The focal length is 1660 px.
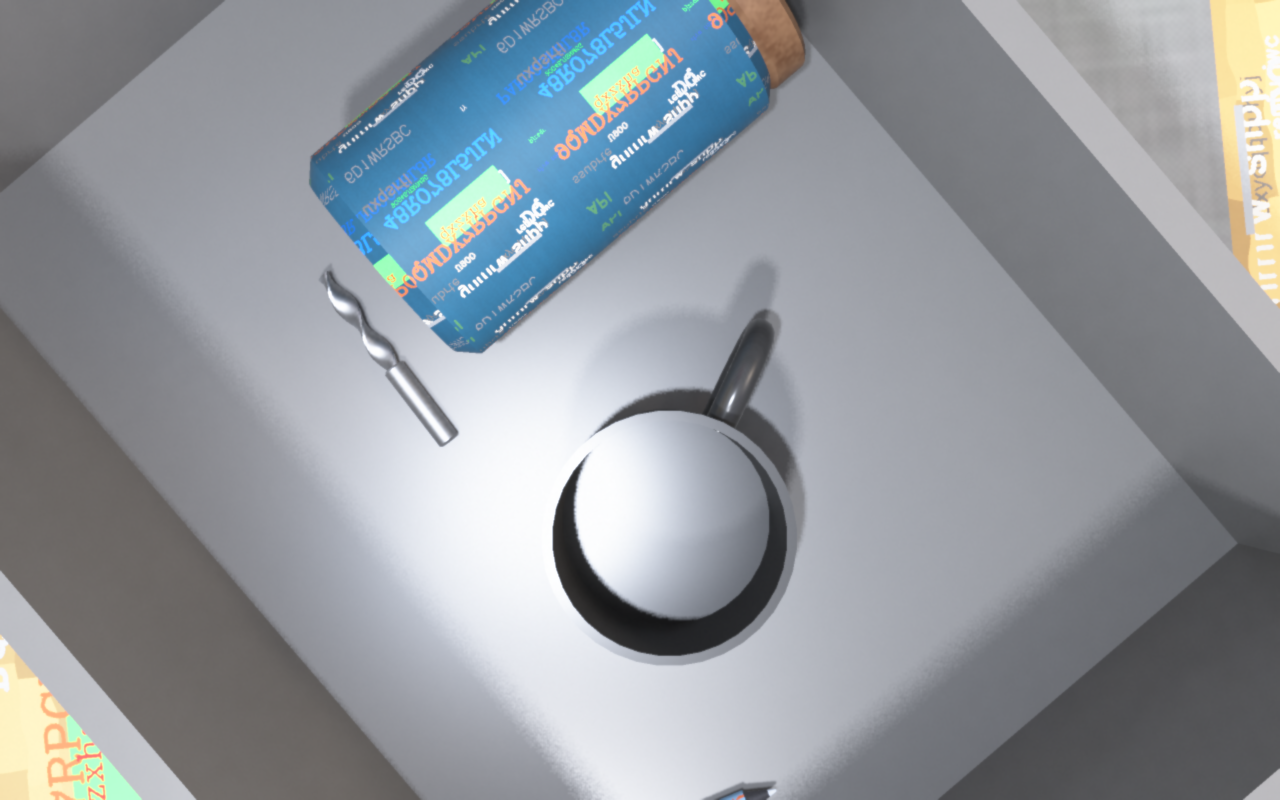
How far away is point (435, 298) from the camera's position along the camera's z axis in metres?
0.500

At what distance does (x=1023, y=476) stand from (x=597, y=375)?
0.509 feet

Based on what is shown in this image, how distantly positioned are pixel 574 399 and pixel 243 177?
141 millimetres

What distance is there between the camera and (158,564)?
530 millimetres

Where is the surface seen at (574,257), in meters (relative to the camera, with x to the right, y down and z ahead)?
(-0.021, -0.045, 0.521)

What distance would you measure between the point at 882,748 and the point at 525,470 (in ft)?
0.526

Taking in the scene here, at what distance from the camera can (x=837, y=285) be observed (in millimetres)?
587

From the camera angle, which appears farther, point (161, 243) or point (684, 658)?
point (161, 243)

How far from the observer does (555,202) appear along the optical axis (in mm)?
502

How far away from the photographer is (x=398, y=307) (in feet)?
1.925

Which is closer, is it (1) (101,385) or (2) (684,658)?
(2) (684,658)

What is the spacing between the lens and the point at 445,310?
504 millimetres

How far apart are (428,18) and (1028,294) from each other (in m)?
0.233

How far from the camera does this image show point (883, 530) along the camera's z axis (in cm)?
58.7

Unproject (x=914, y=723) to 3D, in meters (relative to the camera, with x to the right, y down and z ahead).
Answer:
(0.097, 0.115, 0.587)

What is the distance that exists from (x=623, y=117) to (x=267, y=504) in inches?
7.75

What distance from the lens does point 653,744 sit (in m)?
0.587

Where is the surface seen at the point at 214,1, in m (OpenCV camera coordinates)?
(-0.149, -0.140, 0.580)

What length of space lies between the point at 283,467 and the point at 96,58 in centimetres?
15.2

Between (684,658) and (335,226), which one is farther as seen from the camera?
(335,226)

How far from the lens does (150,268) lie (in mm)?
587
